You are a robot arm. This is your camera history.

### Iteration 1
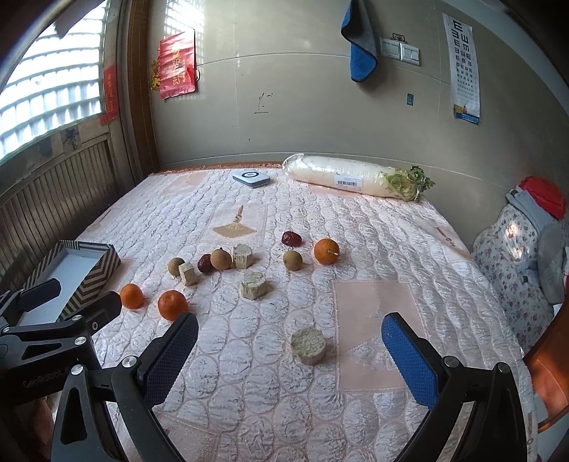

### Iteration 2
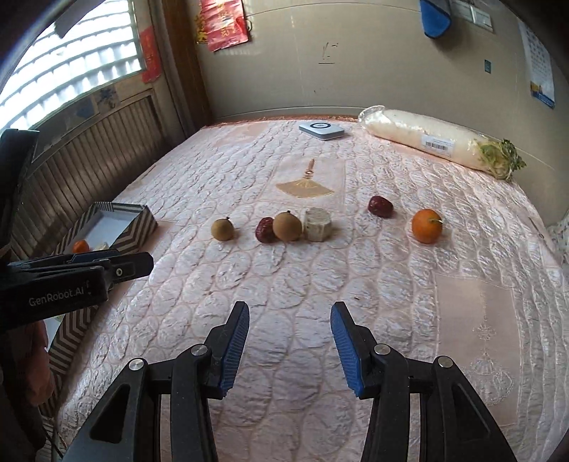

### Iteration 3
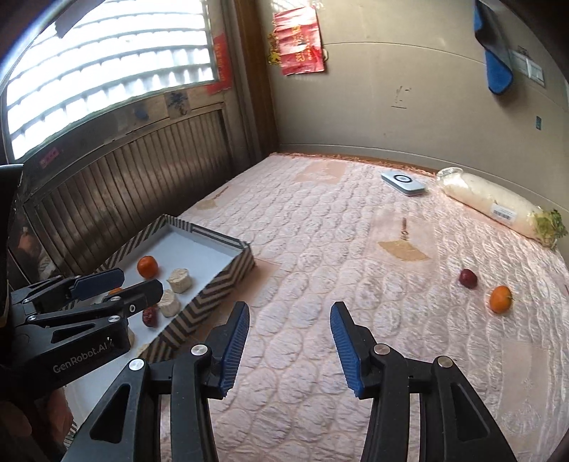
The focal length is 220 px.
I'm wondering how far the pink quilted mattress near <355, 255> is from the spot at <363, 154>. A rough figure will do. 576 millimeters
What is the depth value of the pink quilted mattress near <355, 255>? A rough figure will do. Close to 272 millimeters.
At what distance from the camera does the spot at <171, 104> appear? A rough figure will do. 406 millimeters from the camera.
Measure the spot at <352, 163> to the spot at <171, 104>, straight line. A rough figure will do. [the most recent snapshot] Somewhere around 498 millimeters.
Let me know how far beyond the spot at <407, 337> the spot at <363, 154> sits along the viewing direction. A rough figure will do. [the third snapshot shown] The spot at <363, 154> sits 513 millimeters further back.
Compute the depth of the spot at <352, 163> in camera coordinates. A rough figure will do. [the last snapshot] The spot at <352, 163> sits about 516 millimeters away.
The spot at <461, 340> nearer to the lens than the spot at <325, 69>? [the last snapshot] yes
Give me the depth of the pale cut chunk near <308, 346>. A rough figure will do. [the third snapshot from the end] Somewhere near 176 millimeters.
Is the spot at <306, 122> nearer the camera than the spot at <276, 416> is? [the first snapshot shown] no
